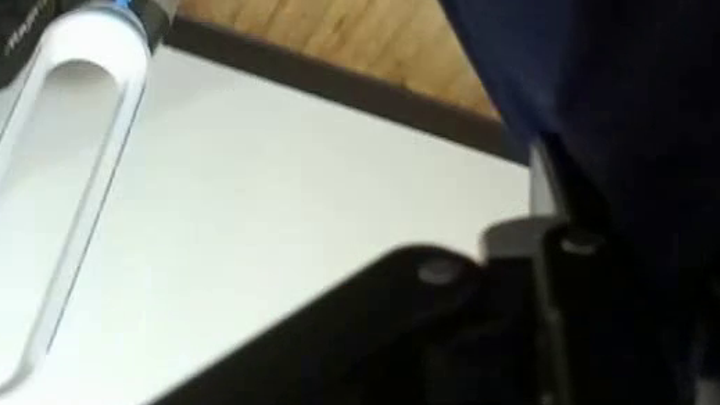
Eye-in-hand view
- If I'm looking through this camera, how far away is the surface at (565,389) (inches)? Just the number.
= 3.7
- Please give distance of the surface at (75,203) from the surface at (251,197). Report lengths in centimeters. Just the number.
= 40.1
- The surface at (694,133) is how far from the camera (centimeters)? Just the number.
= 13.2
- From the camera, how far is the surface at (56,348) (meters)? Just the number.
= 1.961
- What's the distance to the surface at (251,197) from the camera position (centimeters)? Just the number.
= 218.0
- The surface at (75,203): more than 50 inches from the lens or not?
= Yes.
